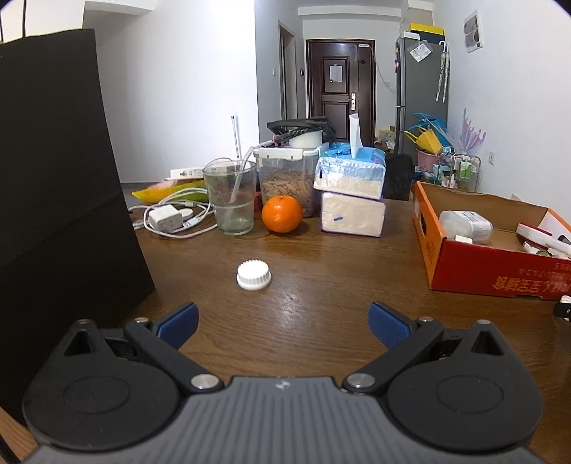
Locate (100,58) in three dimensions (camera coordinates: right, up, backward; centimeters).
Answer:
(-268.2, 263.2, -251.4)

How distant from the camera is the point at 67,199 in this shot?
7.40 inches

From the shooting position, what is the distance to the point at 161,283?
326 mm

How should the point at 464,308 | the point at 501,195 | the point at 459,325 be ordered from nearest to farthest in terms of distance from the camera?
the point at 459,325 → the point at 464,308 → the point at 501,195

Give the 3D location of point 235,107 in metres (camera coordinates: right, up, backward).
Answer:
(-0.512, 1.366, -2.522)

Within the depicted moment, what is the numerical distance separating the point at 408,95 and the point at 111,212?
3071mm

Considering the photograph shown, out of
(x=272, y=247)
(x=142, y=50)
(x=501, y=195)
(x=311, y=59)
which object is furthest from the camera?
(x=311, y=59)

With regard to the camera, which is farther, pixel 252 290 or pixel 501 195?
pixel 501 195

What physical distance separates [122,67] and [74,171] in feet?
12.437

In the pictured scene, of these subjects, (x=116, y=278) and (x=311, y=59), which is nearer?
(x=116, y=278)

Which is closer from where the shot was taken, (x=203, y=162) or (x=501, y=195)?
(x=501, y=195)

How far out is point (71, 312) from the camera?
0.195 metres

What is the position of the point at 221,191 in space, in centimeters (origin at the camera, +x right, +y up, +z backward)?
(-9.7, 7.2, -40.2)

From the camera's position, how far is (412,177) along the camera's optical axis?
1492 mm

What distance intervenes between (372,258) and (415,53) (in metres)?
2.970

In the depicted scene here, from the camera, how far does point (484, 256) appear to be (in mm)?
244

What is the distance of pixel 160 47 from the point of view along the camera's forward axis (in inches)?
91.46

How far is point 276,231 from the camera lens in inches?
16.76

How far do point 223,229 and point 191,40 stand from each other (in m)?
2.956

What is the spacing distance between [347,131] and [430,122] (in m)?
2.607

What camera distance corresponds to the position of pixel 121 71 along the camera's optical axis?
257.5 centimetres

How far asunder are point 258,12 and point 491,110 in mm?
2393

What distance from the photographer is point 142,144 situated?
303.9 centimetres
